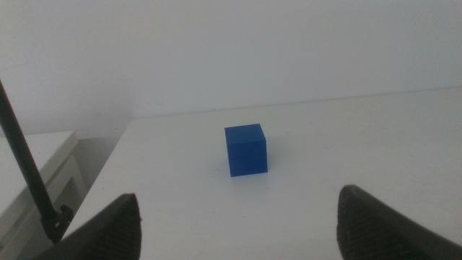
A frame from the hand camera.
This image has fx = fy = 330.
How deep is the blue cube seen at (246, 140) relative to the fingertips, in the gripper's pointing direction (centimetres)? 28.2 cm.
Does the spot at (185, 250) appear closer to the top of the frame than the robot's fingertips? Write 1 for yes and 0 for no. 0.
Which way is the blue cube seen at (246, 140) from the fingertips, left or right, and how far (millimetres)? Right 17 mm.
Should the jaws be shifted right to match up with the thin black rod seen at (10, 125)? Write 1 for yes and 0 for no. 0
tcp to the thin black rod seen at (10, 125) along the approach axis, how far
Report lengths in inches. 10.2 in.
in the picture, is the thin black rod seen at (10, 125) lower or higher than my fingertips Higher.
